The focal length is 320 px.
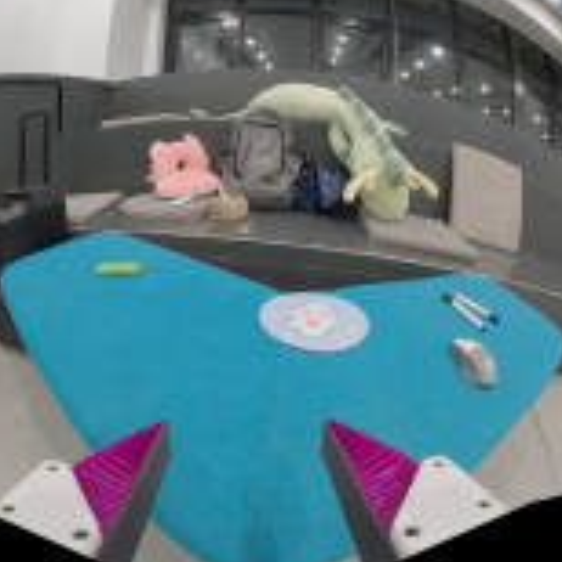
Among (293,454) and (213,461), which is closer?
(213,461)

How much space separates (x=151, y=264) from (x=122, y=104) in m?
1.77

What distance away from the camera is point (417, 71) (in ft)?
7.69

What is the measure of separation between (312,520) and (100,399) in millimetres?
298

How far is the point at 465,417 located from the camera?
37.9 centimetres

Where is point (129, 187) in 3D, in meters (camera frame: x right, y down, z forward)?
(-0.775, -0.502, 1.489)

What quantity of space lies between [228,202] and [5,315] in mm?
914

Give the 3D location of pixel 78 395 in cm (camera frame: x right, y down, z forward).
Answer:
(-26.9, 15.1, 34.5)

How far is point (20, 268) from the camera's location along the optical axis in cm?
66.6

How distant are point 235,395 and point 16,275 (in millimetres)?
701

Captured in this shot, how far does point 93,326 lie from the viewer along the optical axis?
0.49 m

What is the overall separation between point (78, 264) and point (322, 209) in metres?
1.07

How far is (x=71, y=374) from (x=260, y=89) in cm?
193.7

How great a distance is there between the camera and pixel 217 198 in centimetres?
115.6

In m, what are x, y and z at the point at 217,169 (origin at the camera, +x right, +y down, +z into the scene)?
(-0.295, -0.539, 1.450)

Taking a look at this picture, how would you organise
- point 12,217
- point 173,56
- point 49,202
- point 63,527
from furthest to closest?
point 173,56
point 49,202
point 12,217
point 63,527

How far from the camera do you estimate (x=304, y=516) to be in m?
0.25

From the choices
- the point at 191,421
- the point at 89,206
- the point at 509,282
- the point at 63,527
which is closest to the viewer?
the point at 63,527

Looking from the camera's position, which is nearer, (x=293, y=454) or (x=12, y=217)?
(x=293, y=454)

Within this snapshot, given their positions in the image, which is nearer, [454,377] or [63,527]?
[63,527]

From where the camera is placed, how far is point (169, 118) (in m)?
1.40

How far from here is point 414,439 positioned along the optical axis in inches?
13.56

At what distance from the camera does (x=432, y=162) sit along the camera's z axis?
4.419ft
